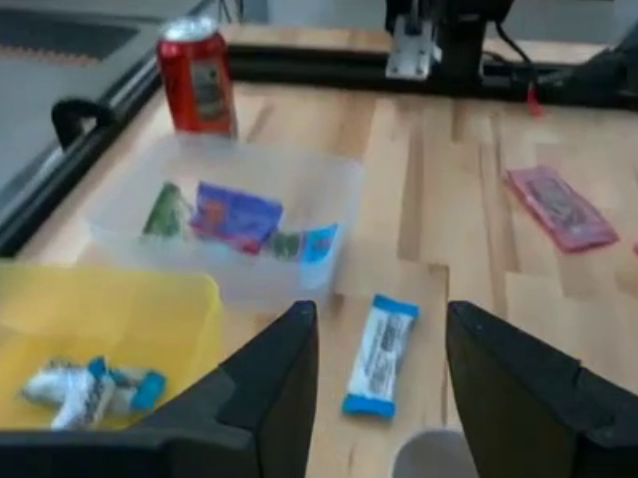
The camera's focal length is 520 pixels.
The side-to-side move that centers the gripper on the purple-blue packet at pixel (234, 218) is 0.10 meters left.
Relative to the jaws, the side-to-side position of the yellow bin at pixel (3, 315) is 0.25 meters left.
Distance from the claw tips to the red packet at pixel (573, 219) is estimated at 0.40 meters.
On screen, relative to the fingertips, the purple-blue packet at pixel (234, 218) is higher.
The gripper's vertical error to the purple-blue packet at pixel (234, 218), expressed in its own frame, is 0.08 meters down.
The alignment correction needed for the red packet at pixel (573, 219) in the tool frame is 0.20 meters right and 0.09 meters down.
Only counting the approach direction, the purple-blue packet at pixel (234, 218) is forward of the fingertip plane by 0.31 meters.
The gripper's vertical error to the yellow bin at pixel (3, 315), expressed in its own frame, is 0.12 meters down.
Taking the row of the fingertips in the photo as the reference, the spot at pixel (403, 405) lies below it.
